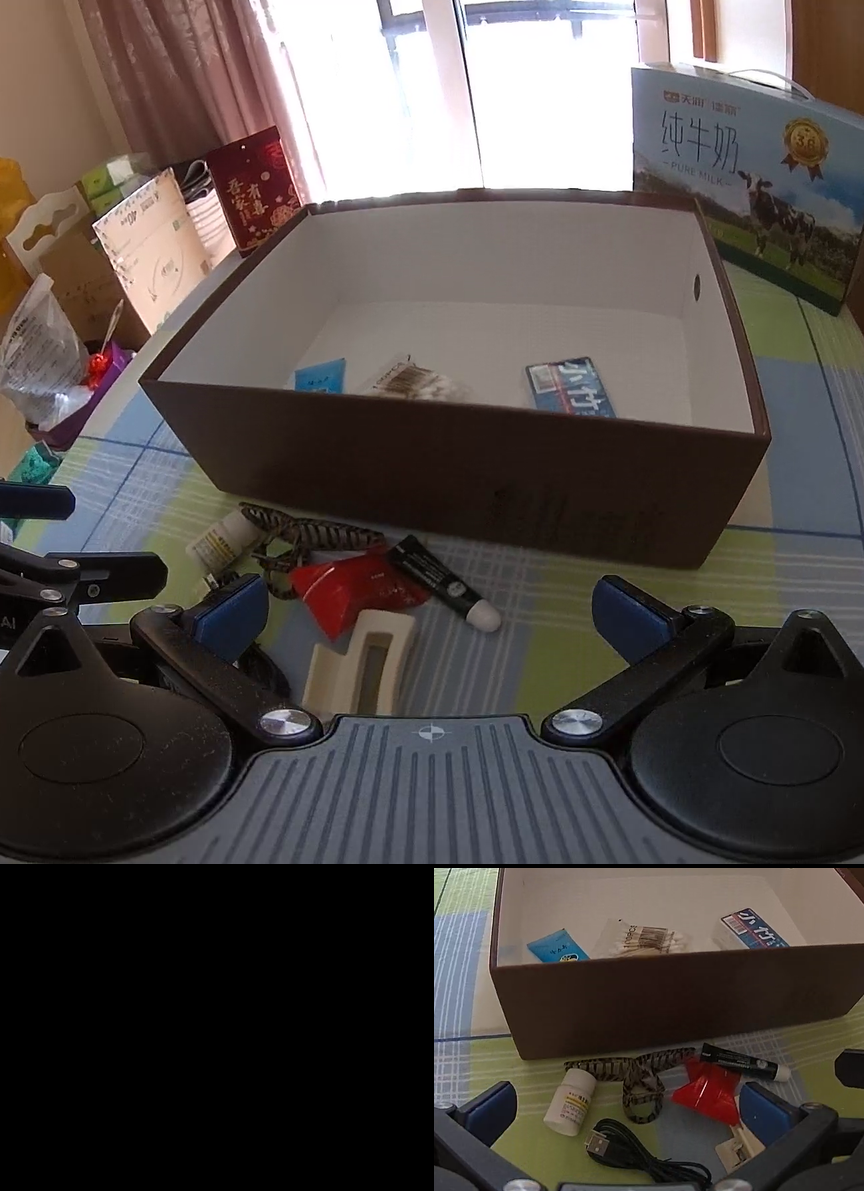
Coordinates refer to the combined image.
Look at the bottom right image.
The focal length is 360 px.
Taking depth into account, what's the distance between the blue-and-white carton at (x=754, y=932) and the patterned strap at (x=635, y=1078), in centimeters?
That's roughly 19.7 cm.
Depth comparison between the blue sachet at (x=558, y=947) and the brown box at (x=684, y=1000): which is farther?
The blue sachet, I'd say.
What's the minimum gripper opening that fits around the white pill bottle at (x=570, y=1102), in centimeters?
About 2.7 cm across.
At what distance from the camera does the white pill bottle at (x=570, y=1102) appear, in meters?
Roughly 0.247 m from the viewpoint.
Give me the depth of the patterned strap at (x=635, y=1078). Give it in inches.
Close to 11.3 in.
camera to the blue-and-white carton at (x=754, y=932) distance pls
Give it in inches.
It's about 14.1 in away.
